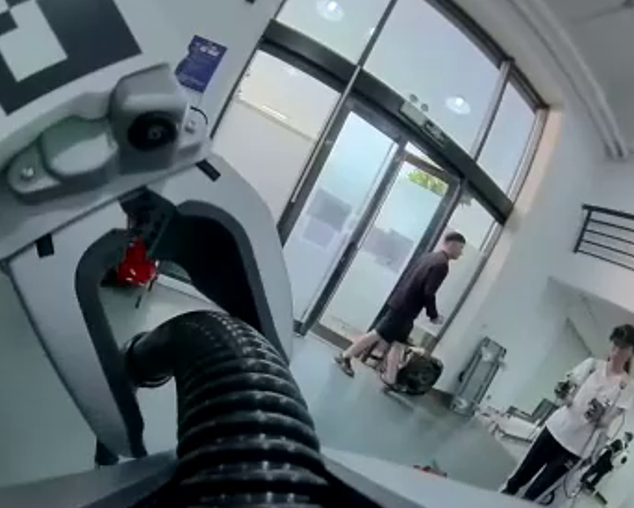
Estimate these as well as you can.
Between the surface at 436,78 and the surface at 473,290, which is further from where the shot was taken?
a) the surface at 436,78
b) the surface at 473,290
b

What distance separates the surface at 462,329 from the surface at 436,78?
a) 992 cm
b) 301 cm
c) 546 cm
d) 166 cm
b

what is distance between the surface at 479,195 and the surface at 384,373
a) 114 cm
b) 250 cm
b

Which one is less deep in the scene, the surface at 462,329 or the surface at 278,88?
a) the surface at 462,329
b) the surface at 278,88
b

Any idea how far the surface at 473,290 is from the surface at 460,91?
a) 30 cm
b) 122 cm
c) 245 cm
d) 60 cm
c

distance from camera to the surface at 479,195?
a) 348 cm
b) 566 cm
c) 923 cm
a

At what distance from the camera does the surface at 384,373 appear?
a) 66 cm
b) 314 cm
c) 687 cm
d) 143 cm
b

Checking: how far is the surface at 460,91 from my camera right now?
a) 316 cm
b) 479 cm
a

